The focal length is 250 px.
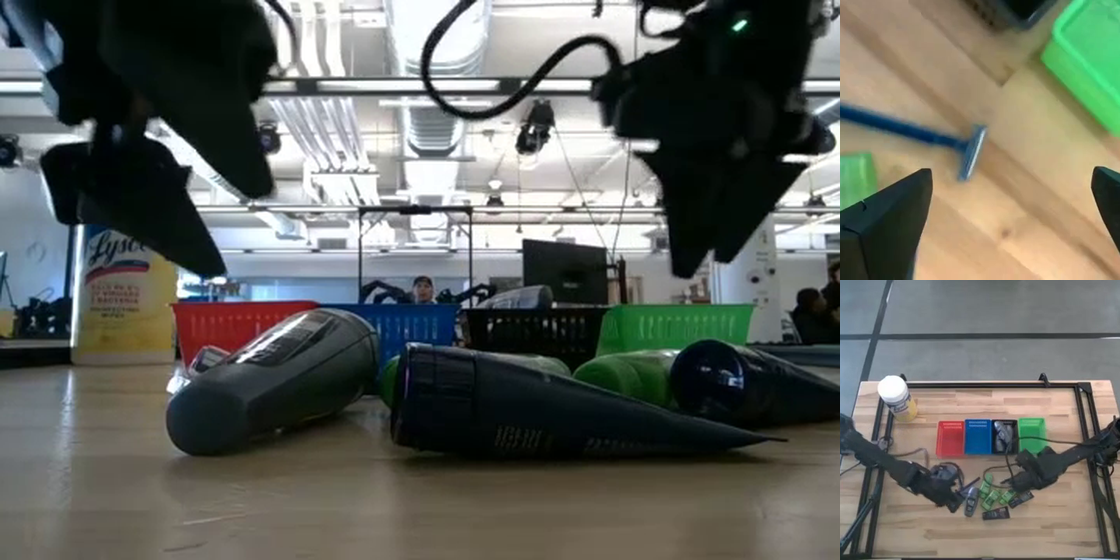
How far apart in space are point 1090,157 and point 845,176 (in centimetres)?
17.1

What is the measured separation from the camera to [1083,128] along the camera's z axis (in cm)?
19.6

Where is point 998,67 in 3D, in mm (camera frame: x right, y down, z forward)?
(13, -53, 184)

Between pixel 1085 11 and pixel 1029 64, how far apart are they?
0.064 metres

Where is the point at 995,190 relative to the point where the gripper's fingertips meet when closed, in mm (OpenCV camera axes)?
(-6, 18, 78)

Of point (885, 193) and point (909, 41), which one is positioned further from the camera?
point (909, 41)

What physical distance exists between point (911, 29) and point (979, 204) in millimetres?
131

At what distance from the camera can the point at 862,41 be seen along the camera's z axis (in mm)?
169

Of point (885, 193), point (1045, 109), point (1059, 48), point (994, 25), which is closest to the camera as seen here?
point (885, 193)

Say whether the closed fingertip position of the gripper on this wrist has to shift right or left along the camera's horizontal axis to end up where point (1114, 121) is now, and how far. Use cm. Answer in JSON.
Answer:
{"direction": "right", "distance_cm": 7.5}

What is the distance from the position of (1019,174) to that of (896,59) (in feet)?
0.385

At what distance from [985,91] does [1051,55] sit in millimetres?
51

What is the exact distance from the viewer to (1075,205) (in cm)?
19.7

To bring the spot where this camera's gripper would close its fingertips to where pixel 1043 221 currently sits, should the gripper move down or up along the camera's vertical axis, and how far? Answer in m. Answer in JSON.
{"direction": "down", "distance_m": 0.044}

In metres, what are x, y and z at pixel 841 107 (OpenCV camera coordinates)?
(-0.085, -0.020, 0.162)

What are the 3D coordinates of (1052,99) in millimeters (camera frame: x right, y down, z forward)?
(56, -31, 191)

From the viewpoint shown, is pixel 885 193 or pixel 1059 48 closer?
pixel 885 193

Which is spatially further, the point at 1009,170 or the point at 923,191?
the point at 1009,170

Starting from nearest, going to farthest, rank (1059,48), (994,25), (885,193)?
1. (885,193)
2. (1059,48)
3. (994,25)

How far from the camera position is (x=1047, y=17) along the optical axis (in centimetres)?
18.8

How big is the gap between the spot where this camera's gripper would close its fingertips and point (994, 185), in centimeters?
7.9

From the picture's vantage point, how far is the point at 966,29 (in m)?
0.179

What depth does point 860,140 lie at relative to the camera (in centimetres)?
17.0

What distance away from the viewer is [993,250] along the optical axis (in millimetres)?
187

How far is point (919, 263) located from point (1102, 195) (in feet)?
0.453

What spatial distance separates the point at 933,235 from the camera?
18.0 cm

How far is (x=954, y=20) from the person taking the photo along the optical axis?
178mm
